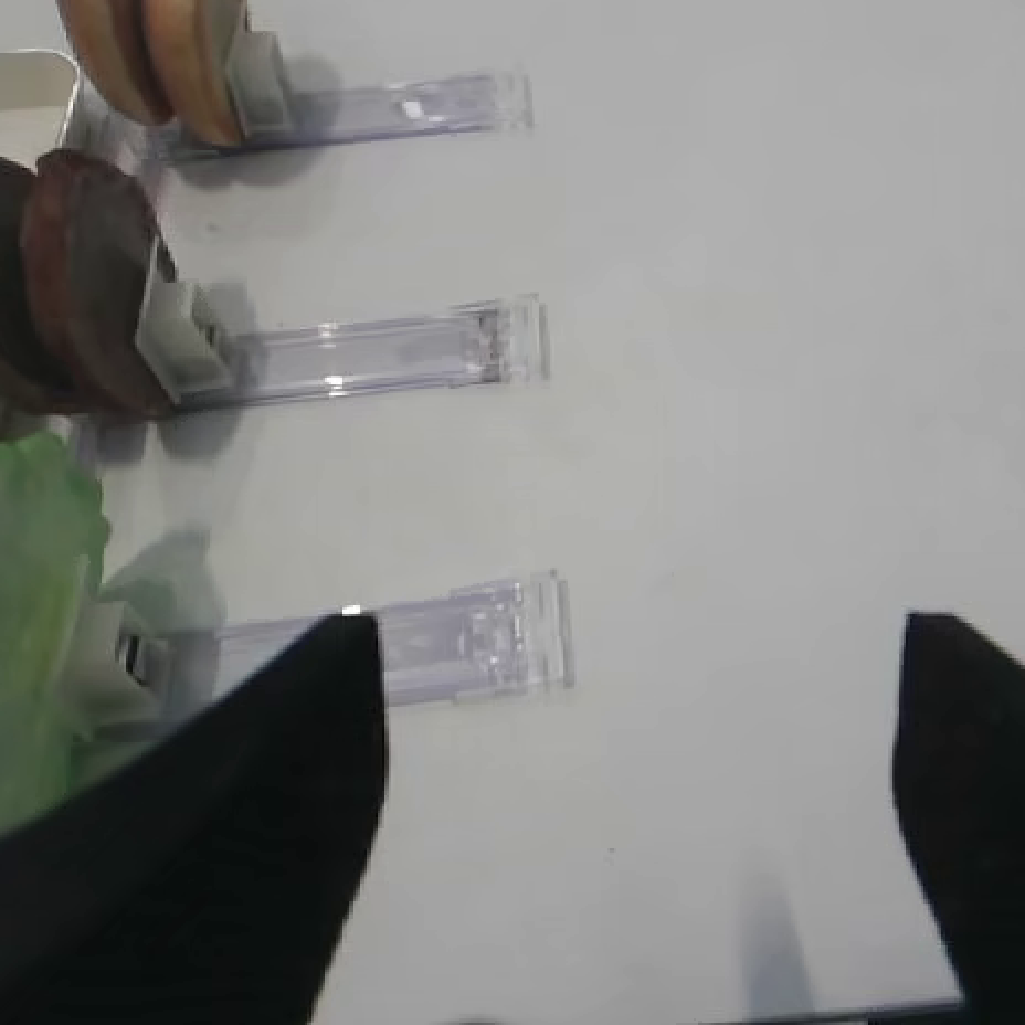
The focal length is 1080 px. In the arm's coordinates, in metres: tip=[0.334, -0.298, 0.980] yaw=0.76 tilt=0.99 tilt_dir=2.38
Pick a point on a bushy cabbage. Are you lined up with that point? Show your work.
Bushy cabbage: pixel (7, 606)
Where the gripper would land if lowered straight down: (681, 992)
Offset right in the picture ≈ -0.169 m
Offset up in the picture ≈ 0.078 m
Picture right, in the arm's axes = (cos(yaw), sin(yaw)) = (cos(0.76), sin(0.76)) = (0.725, 0.689)
Picture up, in the arm's axes = (-sin(yaw), cos(yaw)) = (-0.689, 0.725)
Move = offset right × picture right + offset up × picture up = -0.169 × (0.725, 0.689) + 0.078 × (-0.689, 0.725) = (-0.176, -0.060) m
Target = tip + move = (0.334, -0.298) + (-0.176, -0.060) = (0.158, -0.358) m
Distance to move = √((-0.176)² + (-0.060)²) = 0.186 m
Lined up (within 0.02 m)? 0.186 ≥ 0.02, so no
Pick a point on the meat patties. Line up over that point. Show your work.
Meat patties: pixel (51, 286)
Where the gripper would land if lowered straight down: (681, 992)
Offset right in the picture ≈ -0.188 m
Offset up in the picture ≈ 0.184 m
Picture right, in the arm's axes = (cos(yaw), sin(yaw)) = (cos(0.76), sin(0.76)) = (0.725, 0.689)
Picture up, in the arm's axes = (-sin(yaw), cos(yaw)) = (-0.689, 0.725)
Move = offset right × picture right + offset up × picture up = -0.188 × (0.725, 0.689) + 0.184 × (-0.689, 0.725) = (-0.263, 0.004) m
Target = tip + move = (0.334, -0.298) + (-0.263, 0.004) = (0.071, -0.294) m
Distance to move = √((-0.263)² + 0.004²) = 0.263 m
Lined up before the move (within 0.02 m)? 0.263 ≥ 0.02, so no
